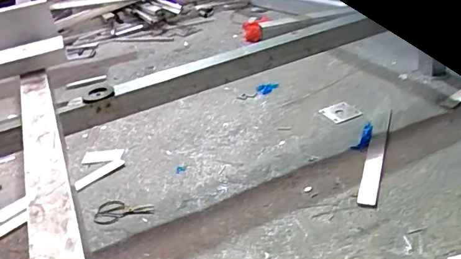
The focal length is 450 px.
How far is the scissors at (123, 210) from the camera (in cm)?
142.0
